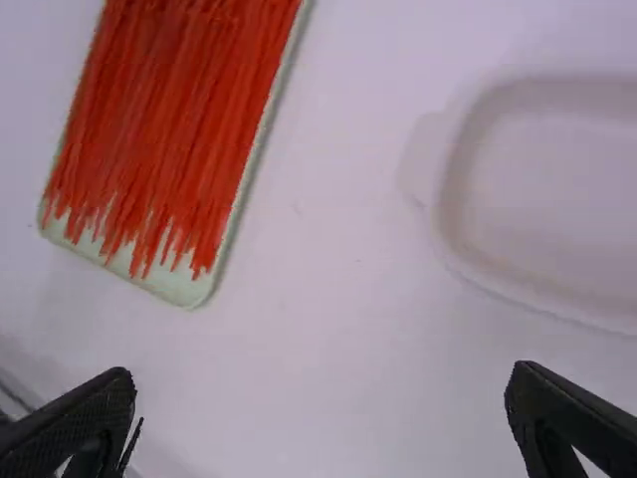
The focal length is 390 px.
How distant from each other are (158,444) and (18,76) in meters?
0.497

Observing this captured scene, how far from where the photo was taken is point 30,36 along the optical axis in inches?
19.91

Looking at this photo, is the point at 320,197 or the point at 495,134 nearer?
the point at 495,134

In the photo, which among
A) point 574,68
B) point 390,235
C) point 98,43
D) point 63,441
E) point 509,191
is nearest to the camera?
point 63,441

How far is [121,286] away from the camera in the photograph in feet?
1.309

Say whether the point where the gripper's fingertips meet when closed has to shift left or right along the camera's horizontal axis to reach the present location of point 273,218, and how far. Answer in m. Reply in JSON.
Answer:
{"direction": "left", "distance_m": 0.041}

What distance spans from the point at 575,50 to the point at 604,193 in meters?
0.102

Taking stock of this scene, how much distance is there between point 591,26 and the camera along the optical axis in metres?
0.262

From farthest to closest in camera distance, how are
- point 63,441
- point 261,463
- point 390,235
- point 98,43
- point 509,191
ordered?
1. point 98,43
2. point 261,463
3. point 390,235
4. point 509,191
5. point 63,441

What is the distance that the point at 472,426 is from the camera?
0.865 feet

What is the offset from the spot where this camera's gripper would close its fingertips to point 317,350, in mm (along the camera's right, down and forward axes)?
(-3, 50, 217)

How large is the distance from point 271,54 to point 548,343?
0.318 m

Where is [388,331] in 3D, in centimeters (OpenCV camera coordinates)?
(5.1, 6.5, 29.2)

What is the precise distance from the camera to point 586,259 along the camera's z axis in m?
0.247

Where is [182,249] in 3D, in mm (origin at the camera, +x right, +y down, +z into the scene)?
(-130, 5, 369)

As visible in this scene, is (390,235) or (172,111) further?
(172,111)

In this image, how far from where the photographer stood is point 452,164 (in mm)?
254

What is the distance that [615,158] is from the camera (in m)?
0.247

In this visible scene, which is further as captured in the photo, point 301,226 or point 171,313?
point 171,313

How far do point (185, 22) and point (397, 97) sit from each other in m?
0.240

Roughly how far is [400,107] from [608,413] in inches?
10.93

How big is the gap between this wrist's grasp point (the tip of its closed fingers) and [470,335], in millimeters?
206

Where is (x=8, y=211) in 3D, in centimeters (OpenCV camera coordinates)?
(-39.2, -4.0, 48.6)

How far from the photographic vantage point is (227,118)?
1.178 ft

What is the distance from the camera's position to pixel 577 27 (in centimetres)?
26.5

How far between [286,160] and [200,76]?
0.131m

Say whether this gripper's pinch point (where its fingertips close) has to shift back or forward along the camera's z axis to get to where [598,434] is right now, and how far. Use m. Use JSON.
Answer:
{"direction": "back", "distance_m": 0.030}
